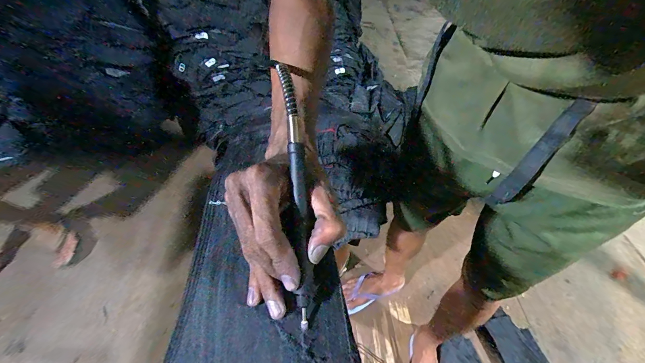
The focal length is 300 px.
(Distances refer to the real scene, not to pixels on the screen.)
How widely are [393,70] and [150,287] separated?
81.39 inches

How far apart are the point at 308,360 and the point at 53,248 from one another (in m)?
1.54

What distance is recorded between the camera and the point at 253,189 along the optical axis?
0.23 m

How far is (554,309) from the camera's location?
3.542 ft

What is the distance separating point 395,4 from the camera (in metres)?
2.38

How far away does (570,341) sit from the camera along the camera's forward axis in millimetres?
1016

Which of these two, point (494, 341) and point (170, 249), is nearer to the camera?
point (494, 341)

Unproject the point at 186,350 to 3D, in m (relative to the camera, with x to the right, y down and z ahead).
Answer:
(-0.107, 0.133, 0.235)

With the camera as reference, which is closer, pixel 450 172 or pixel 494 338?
pixel 450 172

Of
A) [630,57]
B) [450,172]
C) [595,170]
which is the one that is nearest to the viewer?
[630,57]

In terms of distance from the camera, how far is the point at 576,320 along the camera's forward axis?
1.05 metres

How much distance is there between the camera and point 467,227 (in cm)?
120.5

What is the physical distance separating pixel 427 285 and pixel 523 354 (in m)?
0.36

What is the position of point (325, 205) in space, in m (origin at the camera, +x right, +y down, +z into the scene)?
(0.003, 0.019, 0.242)

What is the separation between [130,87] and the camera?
763 millimetres

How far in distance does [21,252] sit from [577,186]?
1843 mm

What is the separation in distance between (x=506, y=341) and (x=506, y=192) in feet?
2.99

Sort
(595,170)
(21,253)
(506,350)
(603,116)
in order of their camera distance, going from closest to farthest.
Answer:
1. (603,116)
2. (595,170)
3. (506,350)
4. (21,253)

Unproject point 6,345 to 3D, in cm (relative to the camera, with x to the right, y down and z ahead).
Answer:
(-112.2, 58.3, 106.1)

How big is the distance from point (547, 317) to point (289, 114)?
1287 mm

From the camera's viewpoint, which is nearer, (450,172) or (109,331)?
(450,172)

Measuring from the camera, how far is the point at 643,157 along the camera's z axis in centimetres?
33.3

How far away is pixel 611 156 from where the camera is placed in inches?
13.53
